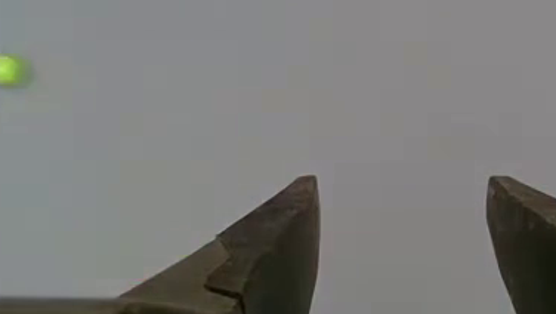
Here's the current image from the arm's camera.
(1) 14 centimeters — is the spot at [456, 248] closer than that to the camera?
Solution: No.
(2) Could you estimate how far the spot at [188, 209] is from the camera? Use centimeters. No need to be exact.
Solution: 21
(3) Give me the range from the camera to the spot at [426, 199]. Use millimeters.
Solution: 205
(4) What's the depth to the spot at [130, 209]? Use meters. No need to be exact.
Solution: 0.21
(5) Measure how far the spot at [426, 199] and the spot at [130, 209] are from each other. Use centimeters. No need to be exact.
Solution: 13
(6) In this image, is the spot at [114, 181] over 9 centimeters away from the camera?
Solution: Yes.
